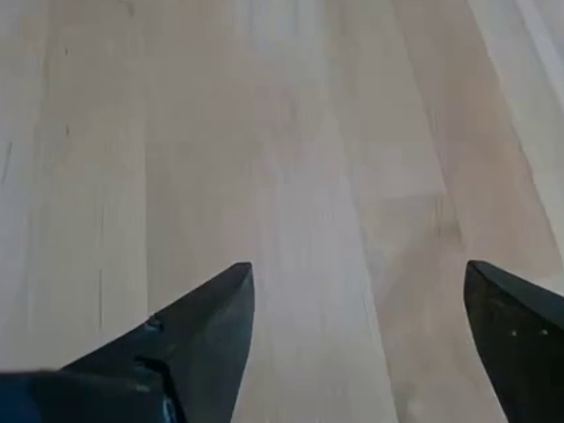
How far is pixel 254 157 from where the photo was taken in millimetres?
206

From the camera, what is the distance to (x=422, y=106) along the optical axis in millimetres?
222

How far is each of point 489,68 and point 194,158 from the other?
169 millimetres

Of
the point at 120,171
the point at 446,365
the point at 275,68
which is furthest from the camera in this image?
the point at 275,68

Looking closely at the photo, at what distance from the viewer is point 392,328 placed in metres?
0.179

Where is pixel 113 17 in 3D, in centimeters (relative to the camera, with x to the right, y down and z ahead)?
(-8.7, -10.1, 23.2)

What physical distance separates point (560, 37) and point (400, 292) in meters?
0.192

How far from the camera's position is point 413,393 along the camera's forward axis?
0.170m

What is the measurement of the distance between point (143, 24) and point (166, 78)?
0.037m

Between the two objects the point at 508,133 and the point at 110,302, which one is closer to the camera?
the point at 110,302

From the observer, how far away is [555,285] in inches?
7.42

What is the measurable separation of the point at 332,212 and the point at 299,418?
0.086 m

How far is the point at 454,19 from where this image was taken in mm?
246

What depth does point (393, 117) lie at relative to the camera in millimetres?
218

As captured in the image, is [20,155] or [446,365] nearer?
[446,365]

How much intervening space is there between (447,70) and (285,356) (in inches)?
6.79

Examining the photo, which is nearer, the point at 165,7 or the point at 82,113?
the point at 82,113

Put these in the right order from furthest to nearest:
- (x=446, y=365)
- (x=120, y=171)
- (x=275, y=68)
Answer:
(x=275, y=68) → (x=120, y=171) → (x=446, y=365)

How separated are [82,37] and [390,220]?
0.586 ft

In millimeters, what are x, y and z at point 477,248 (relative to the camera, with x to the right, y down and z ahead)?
(90, 17, 194)

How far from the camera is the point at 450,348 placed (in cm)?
17.7

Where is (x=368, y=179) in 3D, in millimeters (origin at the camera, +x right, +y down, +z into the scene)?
(41, -15, 204)

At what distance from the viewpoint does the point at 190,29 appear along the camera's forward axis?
0.762ft
